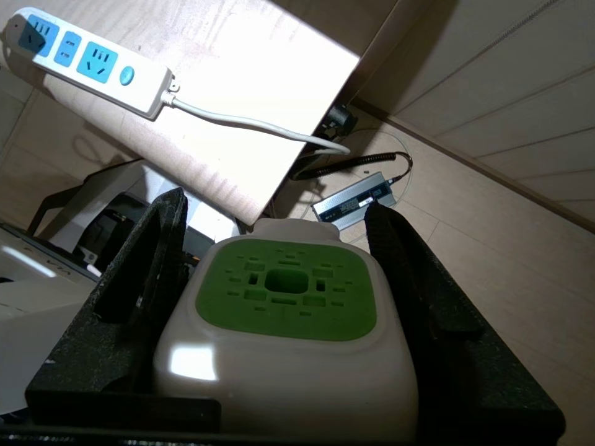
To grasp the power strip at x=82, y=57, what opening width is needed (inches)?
2.1 inches wide.
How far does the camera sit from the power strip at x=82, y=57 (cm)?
Estimated at 39.9 centimeters.
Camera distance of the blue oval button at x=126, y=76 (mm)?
Estimated at 401 millimeters.
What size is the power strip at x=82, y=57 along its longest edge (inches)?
I'd guess 7.0 inches.
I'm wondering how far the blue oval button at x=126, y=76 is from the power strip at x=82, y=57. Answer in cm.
~4.7 centimeters
